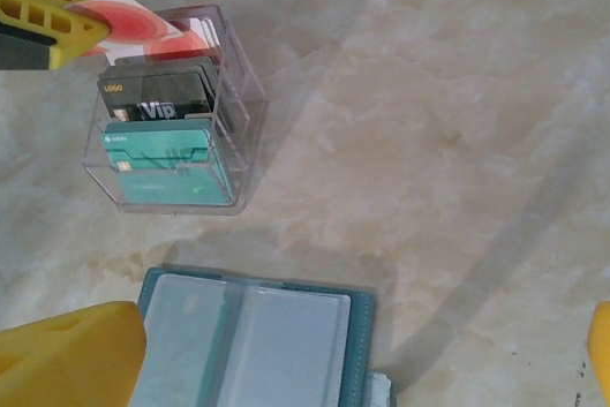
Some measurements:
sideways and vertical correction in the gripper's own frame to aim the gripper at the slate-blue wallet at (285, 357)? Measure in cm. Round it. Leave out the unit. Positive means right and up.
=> [-4, -14]
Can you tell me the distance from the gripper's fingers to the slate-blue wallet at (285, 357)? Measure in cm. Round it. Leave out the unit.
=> 18
